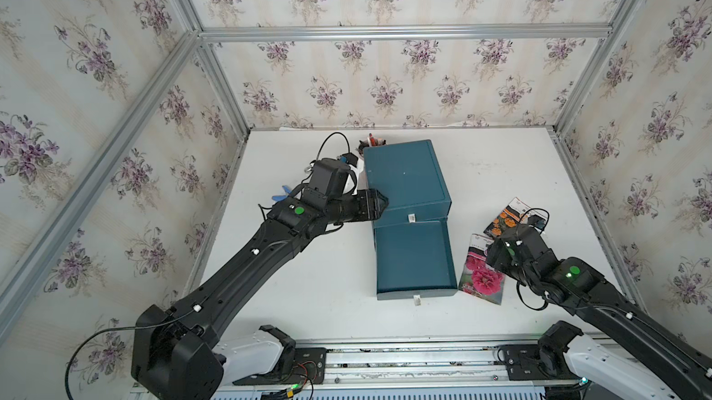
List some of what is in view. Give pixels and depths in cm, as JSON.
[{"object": "aluminium base rail", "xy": [395, 362], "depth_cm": 76.5}, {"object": "aluminium frame back bar", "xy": [339, 30], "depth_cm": 96.9}]
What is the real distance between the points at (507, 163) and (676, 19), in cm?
56.3
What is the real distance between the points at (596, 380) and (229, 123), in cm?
122.1
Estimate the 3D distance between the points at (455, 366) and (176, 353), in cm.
59.9
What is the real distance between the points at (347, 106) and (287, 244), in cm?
75.4
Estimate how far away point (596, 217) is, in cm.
105.2
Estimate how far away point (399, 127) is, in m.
1.263
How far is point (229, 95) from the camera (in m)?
1.113
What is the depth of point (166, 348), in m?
0.433
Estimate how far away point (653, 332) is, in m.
0.470
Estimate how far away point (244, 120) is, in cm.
121.0
